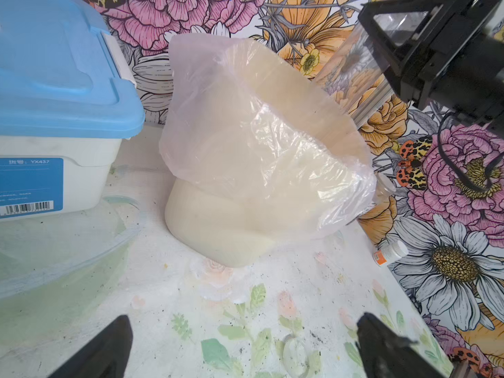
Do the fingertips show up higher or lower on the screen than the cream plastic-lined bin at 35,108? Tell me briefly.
The fingertips are lower in the image.
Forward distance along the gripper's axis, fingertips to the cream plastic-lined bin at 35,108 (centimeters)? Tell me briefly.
13.5 centimetres ahead.
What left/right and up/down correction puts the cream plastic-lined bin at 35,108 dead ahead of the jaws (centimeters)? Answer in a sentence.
Adjust 17.2 centimetres to the left and 6.5 centimetres up.
